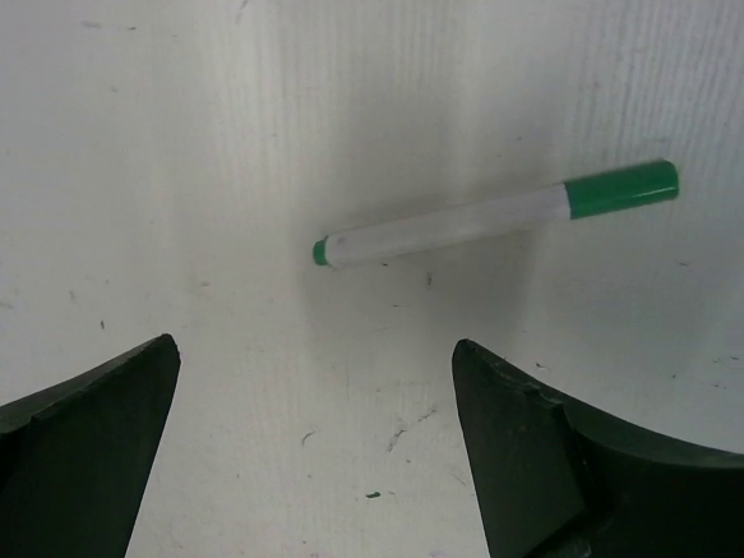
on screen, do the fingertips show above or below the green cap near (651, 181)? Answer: below
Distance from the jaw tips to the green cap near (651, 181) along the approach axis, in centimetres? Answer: 4.2 cm
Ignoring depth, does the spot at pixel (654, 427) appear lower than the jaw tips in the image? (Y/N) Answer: Y
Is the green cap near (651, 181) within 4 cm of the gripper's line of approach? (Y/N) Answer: N
